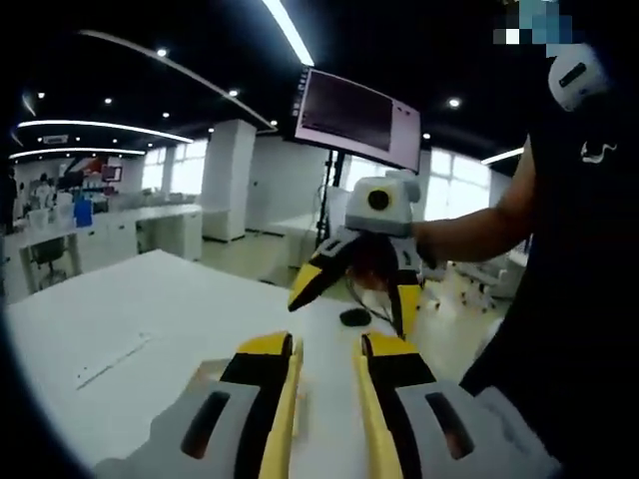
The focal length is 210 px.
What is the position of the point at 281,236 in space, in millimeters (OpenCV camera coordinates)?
(-1135, -186, 5167)

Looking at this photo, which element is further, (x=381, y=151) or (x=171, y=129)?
(x=171, y=129)

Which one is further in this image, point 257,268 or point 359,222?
point 257,268

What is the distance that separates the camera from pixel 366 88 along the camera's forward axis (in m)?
0.701

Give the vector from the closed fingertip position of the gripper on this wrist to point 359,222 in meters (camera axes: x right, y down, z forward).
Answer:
(0.040, -0.075, 0.114)

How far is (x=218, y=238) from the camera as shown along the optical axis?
12.914 feet

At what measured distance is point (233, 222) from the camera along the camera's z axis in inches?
159.76

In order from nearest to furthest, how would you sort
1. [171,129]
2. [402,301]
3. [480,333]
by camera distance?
[402,301] → [480,333] → [171,129]

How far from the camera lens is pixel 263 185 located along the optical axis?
4.770 m

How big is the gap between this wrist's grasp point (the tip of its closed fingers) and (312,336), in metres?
0.426

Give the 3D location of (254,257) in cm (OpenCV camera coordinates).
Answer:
(-120.4, 23.9, 335.5)

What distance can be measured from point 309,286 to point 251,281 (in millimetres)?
634

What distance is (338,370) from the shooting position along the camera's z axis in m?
0.393

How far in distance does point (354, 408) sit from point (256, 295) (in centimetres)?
49.1

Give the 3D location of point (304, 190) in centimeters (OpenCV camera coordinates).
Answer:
(-51.3, -120.4, 464.5)

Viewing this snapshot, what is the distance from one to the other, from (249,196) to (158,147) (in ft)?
11.307

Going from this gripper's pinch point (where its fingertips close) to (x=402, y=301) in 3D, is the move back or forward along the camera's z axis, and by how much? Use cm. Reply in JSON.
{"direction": "forward", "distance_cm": 5.0}

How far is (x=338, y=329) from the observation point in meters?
0.551

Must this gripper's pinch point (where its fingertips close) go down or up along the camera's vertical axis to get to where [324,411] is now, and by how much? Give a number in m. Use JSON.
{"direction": "down", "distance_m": 0.243}

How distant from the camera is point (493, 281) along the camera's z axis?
7.119 ft

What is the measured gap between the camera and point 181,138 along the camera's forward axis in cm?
413.6

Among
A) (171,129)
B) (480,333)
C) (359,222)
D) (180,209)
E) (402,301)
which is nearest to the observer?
(402,301)

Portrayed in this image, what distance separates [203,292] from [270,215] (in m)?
4.429

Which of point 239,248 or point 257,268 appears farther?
point 239,248

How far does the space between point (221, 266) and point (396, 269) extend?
119.18 inches

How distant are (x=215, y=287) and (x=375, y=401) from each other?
0.744 meters

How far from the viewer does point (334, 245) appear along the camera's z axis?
0.751ft
